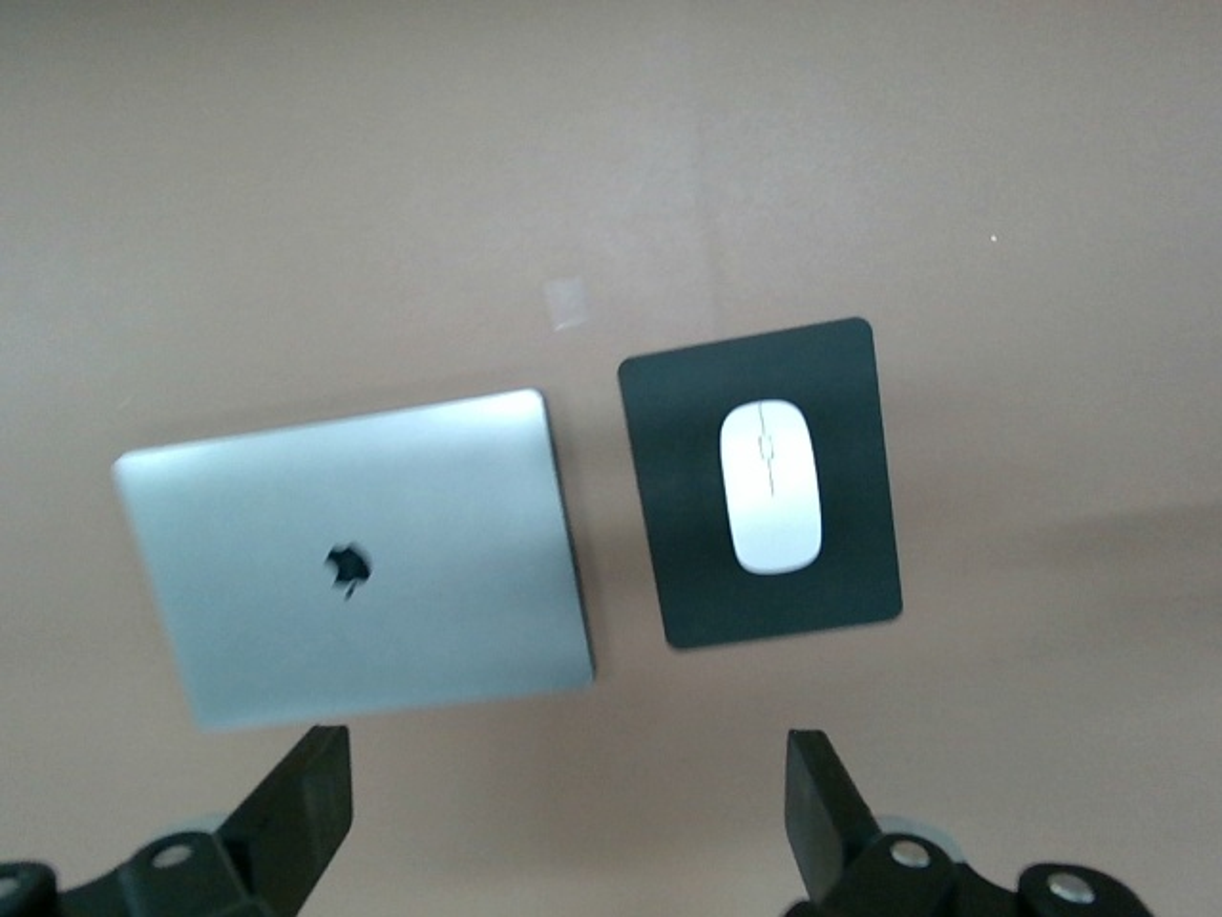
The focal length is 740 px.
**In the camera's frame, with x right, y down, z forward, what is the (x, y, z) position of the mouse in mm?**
(99, 6, 480)

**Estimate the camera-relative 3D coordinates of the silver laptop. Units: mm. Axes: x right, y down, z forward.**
(-179, 67, 510)

